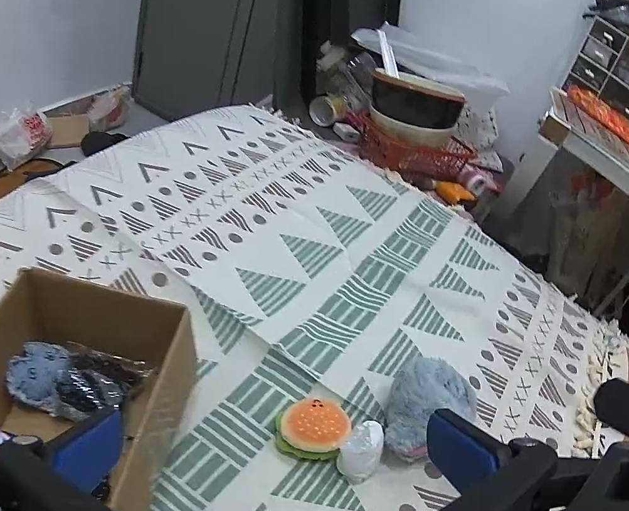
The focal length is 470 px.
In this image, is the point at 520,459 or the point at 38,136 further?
the point at 38,136

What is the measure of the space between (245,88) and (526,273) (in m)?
1.083

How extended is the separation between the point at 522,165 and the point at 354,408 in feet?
1.647

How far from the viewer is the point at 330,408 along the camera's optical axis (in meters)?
0.368

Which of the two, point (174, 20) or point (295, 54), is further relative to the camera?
point (174, 20)

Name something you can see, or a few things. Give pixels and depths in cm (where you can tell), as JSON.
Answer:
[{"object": "patterned bedspread", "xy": [331, 234], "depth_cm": 59.6}, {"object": "open cardboard box", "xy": [168, 380], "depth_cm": 29.6}, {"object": "fluffy blue-grey plush", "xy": [428, 400]}, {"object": "burger-shaped toy", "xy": [315, 427], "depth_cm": 35.3}]

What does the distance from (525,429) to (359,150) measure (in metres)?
0.552

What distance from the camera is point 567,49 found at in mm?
858

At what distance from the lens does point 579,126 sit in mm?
592

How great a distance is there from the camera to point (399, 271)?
1.861 feet

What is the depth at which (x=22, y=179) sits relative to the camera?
1.177 metres

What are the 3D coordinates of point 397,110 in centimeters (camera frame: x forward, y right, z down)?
(71.4, 13.3, -23.3)

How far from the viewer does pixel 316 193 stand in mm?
652

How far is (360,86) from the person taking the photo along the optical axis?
0.877m

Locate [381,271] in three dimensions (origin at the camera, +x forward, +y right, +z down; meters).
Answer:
(0.564, 0.081, 0.019)

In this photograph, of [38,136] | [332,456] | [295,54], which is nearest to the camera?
[332,456]

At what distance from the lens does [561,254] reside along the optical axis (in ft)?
3.010

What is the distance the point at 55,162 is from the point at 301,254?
1101mm
